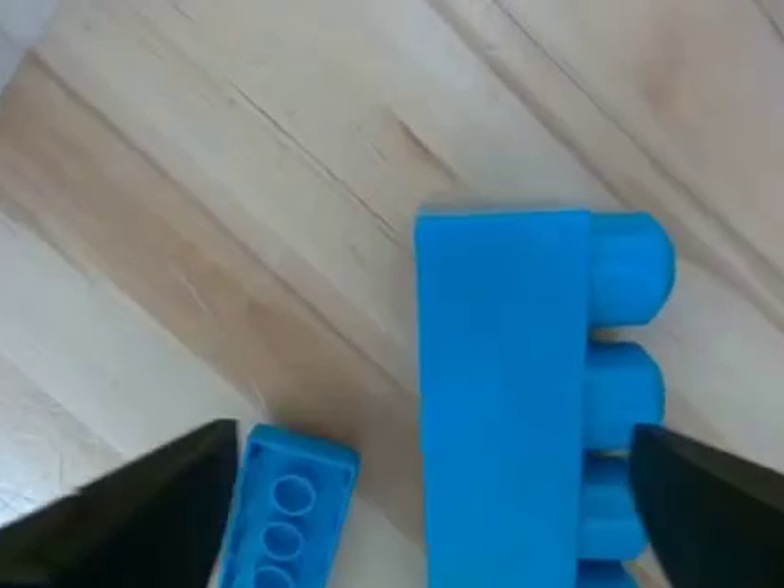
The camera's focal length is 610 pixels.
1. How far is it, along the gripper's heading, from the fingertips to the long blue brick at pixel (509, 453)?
approximately 1.2 inches
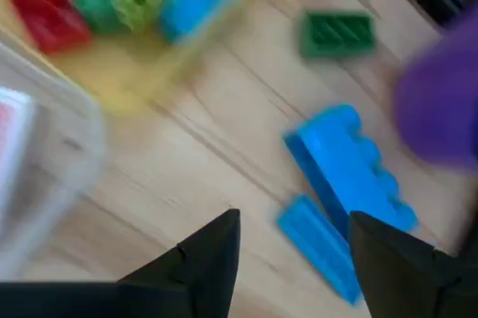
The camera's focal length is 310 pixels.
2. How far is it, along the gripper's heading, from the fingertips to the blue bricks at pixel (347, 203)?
approximately 4.5 inches
